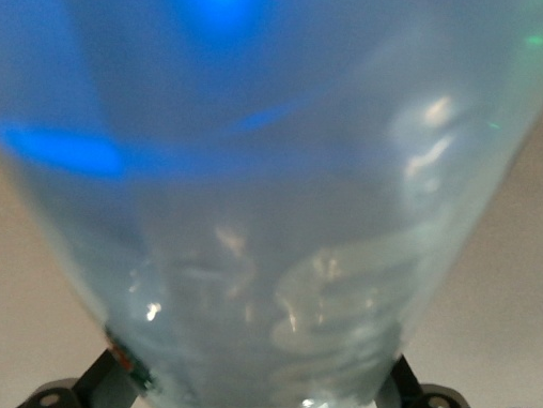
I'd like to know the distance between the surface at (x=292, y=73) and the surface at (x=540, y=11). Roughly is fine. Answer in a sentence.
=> In the real scene, the surface at (x=292, y=73) and the surface at (x=540, y=11) are separated by 6 cm, point to point.
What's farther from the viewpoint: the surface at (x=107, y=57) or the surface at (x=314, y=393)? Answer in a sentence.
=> Between the surface at (x=107, y=57) and the surface at (x=314, y=393), the one lying at greater depth is the surface at (x=314, y=393).
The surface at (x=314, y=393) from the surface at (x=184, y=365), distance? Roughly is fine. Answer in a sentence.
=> The real-world distance between the surface at (x=314, y=393) and the surface at (x=184, y=365) is approximately 6 cm.
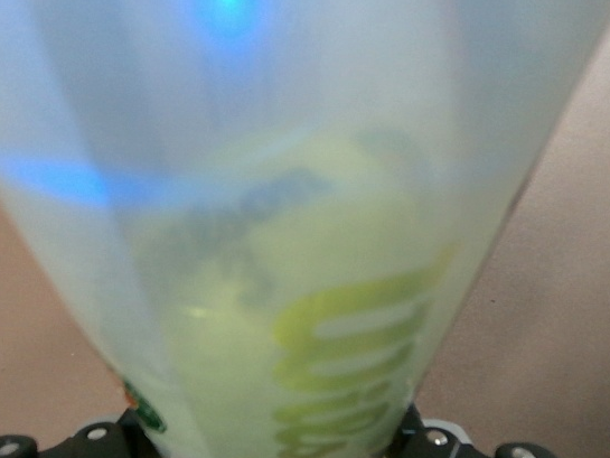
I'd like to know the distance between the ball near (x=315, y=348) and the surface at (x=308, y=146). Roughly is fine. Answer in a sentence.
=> In the real scene, the ball near (x=315, y=348) and the surface at (x=308, y=146) are separated by 9 cm, point to point.
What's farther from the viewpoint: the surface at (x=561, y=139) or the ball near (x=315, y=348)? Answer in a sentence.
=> Between the surface at (x=561, y=139) and the ball near (x=315, y=348), the one lying at greater depth is the surface at (x=561, y=139).
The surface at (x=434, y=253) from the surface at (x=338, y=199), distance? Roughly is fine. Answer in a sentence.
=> The real-world distance between the surface at (x=434, y=253) and the surface at (x=338, y=199) is approximately 7 cm.
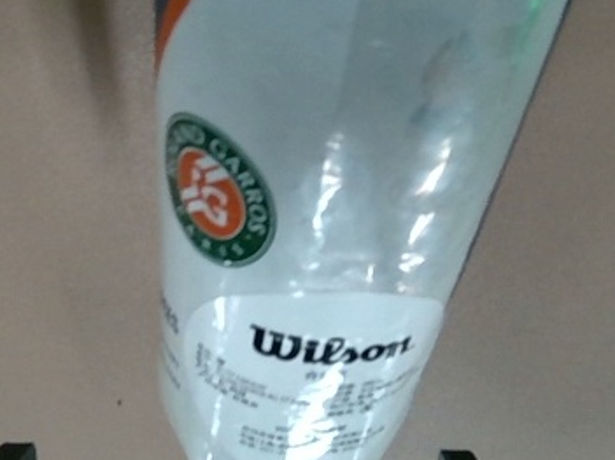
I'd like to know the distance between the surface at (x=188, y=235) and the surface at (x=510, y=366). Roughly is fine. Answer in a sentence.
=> In the real scene, the surface at (x=188, y=235) and the surface at (x=510, y=366) are separated by 18 cm, point to point.
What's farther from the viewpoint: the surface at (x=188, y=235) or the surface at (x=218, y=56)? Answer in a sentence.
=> Between the surface at (x=188, y=235) and the surface at (x=218, y=56), the one lying at greater depth is the surface at (x=188, y=235).
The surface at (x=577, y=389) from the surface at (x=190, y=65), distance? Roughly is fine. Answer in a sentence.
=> The real-world distance between the surface at (x=577, y=389) and the surface at (x=190, y=65) is approximately 23 cm.
